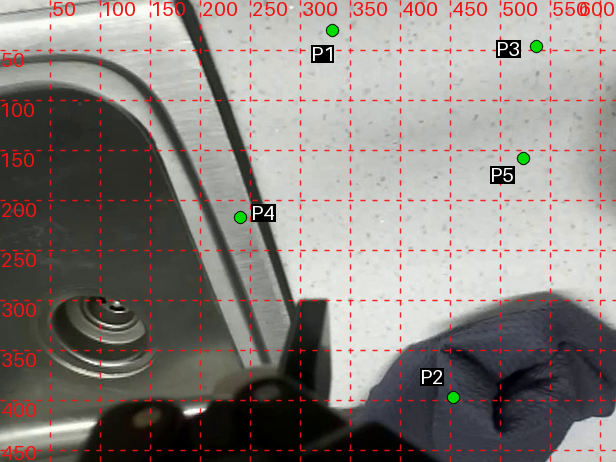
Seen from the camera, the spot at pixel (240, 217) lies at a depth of 16.4 inches.
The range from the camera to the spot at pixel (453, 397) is 17.0 inches.
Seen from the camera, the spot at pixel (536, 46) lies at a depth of 13.6 inches.
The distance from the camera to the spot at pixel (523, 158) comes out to 15.1 inches.
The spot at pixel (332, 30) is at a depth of 13.8 inches.
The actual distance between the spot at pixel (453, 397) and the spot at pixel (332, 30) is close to 9.5 inches.
